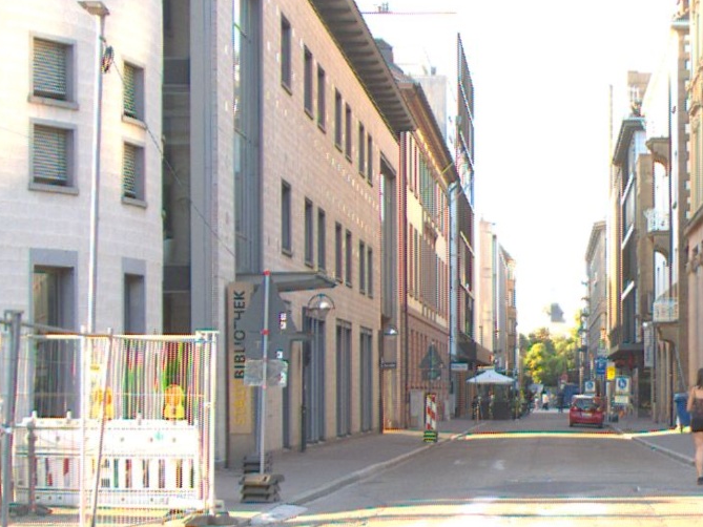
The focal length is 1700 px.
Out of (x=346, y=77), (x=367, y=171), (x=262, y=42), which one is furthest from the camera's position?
(x=367, y=171)

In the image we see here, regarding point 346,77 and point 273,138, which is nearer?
point 273,138

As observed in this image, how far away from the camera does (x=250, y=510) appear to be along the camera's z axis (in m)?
20.6

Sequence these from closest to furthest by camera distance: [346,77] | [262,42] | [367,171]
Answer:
[262,42] < [346,77] < [367,171]

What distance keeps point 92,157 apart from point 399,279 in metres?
43.3

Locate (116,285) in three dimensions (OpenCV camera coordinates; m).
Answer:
(-3.59, 0.33, 27.04)

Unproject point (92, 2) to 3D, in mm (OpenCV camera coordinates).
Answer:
(-3834, -3740, 26837)

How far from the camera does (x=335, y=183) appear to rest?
160ft

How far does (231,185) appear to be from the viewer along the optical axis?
108ft

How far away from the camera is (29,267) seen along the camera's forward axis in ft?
84.0

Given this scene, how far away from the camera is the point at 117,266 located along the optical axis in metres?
27.1

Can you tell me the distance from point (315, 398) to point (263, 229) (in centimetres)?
843

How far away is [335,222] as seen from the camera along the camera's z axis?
48.4 m

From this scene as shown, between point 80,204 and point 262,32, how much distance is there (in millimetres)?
11550

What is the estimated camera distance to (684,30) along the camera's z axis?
229 ft

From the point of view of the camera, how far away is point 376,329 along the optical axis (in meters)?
59.6

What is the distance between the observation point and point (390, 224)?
67470 mm

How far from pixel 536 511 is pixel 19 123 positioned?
10.3m

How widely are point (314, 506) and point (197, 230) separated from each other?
33.1 feet

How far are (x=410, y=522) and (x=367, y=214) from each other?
126 ft

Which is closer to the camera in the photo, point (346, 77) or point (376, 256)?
point (346, 77)

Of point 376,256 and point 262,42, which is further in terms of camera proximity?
point 376,256

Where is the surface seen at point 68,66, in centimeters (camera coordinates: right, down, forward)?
(-416, -278, 2653)
